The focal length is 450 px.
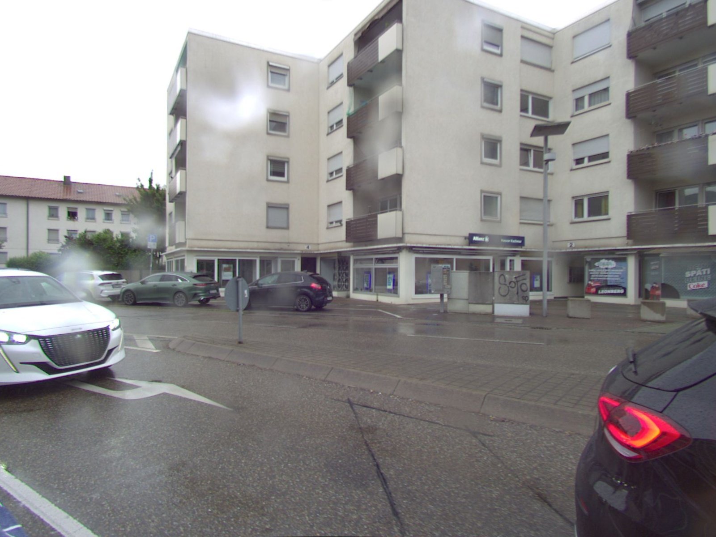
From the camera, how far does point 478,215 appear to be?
22.3 metres

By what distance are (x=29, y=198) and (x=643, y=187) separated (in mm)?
56755

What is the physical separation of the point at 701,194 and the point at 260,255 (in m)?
21.7

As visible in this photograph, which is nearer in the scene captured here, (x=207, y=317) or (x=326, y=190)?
(x=207, y=317)

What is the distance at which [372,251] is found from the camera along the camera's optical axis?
881 inches

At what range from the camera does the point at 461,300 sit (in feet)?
52.9

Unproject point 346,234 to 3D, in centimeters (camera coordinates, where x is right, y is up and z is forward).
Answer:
(-66, 186, 2489)

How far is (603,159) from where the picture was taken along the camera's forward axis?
90.4 ft

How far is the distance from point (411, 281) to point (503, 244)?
224 inches

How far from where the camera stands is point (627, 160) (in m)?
21.9

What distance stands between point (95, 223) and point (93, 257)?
19.3 m

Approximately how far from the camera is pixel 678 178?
21.5 m

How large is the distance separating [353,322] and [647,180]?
55.7 ft

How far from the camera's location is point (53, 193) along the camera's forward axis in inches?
1994

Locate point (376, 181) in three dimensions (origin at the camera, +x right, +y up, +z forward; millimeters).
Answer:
(878, 4093, 21848)

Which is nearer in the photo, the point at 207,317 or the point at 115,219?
the point at 207,317

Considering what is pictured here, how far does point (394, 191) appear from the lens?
2348 cm

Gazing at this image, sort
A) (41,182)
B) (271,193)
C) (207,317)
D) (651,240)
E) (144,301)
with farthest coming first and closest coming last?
(41,182) > (271,193) > (651,240) > (144,301) > (207,317)

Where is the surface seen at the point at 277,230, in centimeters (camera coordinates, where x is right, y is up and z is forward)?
(-485, 220, 2654)

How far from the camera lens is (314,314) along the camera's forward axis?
16.1m

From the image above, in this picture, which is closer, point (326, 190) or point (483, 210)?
point (483, 210)

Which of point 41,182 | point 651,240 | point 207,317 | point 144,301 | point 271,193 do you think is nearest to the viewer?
point 207,317

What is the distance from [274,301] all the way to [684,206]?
17346 mm
